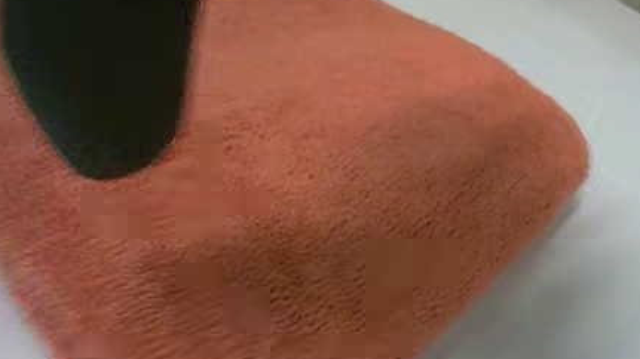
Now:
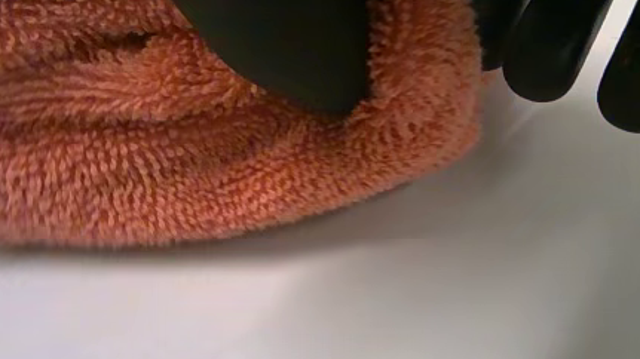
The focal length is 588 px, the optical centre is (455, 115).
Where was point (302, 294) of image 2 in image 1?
hidden
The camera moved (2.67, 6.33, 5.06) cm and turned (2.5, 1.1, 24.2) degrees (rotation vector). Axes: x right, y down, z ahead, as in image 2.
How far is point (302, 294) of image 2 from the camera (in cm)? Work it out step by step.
Match in image 1: hidden, so can't triangulate
Estimated depth ≈ 23.7 cm
